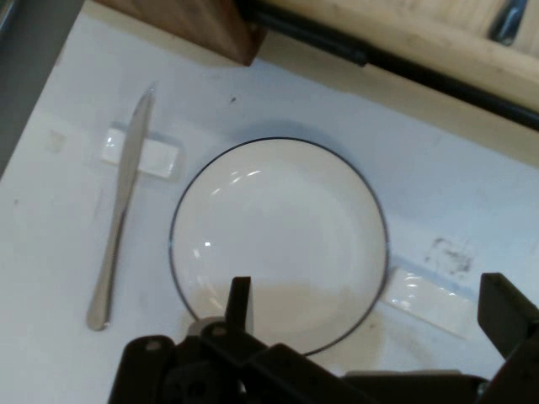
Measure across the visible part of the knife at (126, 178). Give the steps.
Real size ≈ 22.5 cm
Edge pixels: (95, 330), (144, 93)
Size in the image = sqrt((144 - 95)^2 + (330 - 93)^2) = 242 px
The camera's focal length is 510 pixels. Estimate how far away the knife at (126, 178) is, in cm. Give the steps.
Depth = focal length * real size / size in the image = 510 * 22.5 / 242 = 47.4 cm
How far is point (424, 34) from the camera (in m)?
0.342
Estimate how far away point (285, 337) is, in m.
0.430
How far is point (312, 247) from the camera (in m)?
0.439
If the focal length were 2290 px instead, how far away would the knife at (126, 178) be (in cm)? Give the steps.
Depth = focal length * real size / size in the image = 2290 * 22.5 / 242 = 212.9 cm
